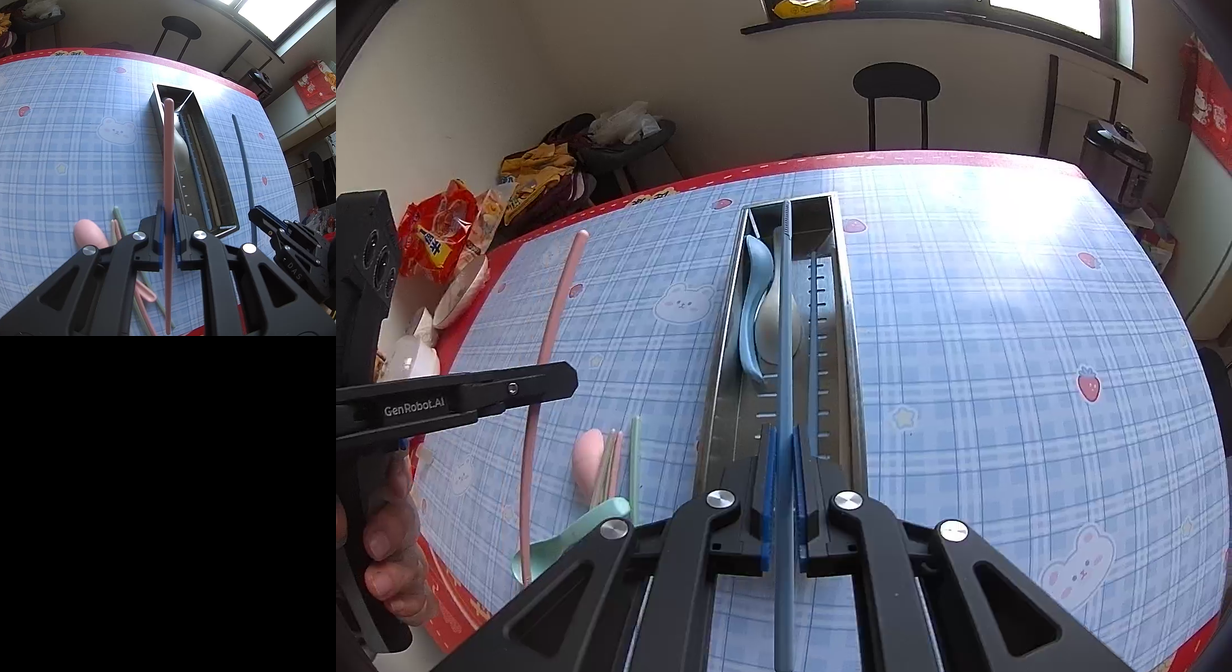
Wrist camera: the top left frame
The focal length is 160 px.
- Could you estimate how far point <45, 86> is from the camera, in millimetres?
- Approx. 217 mm
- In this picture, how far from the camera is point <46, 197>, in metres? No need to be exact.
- Approx. 0.17 m
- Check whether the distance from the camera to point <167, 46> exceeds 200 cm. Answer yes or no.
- No
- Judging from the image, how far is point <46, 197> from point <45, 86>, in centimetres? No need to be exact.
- Approx. 22 cm
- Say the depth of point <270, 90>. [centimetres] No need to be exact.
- Approx. 101 cm
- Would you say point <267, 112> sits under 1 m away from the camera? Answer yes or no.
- No
